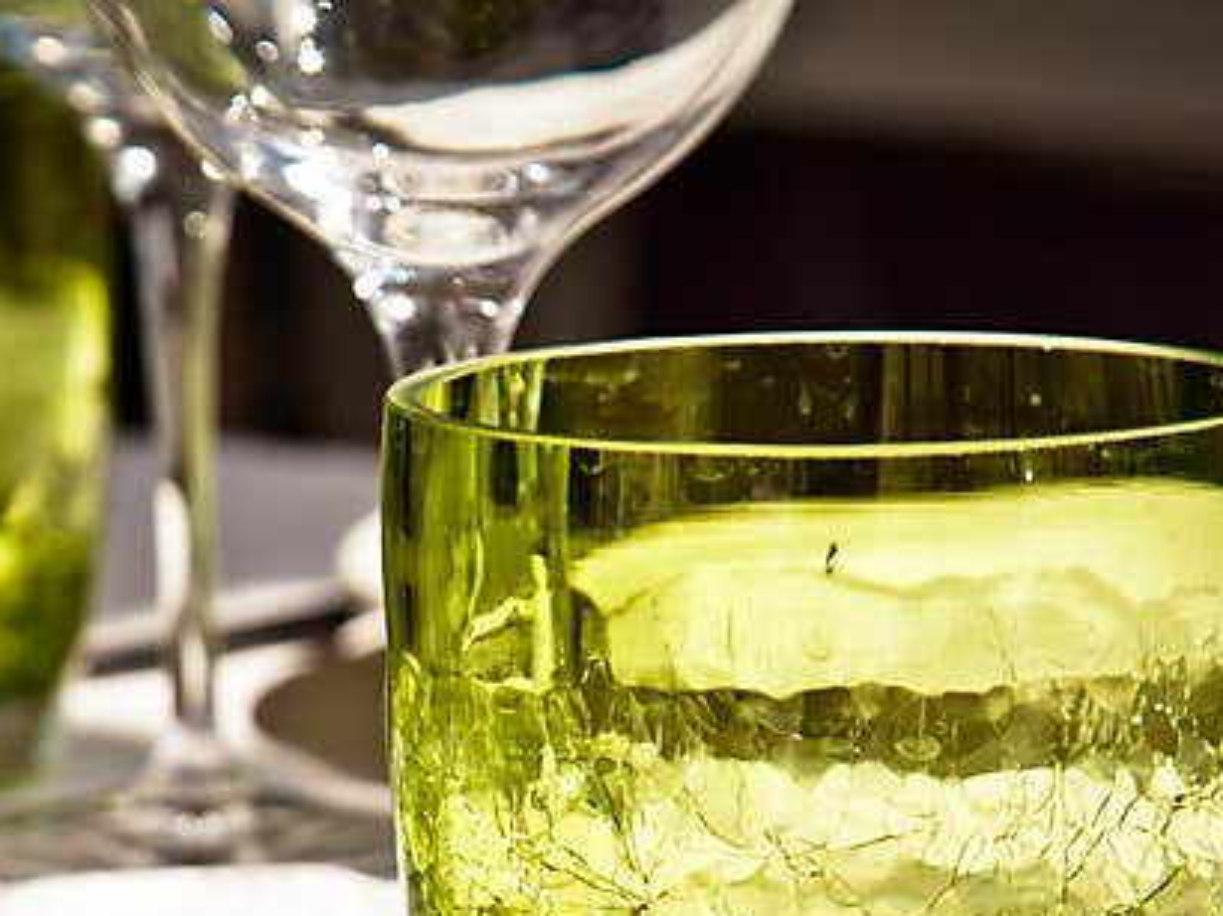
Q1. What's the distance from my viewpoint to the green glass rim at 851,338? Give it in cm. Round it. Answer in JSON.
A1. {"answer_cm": 58}

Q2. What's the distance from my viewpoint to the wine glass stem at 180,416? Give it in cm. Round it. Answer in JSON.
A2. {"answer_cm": 82}

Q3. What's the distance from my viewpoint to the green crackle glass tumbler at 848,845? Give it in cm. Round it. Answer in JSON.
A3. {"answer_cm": 53}

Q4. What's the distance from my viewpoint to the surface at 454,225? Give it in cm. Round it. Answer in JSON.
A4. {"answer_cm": 67}

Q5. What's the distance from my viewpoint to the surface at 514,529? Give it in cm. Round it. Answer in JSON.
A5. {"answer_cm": 54}

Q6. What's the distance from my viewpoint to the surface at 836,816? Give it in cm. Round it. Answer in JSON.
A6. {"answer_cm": 53}

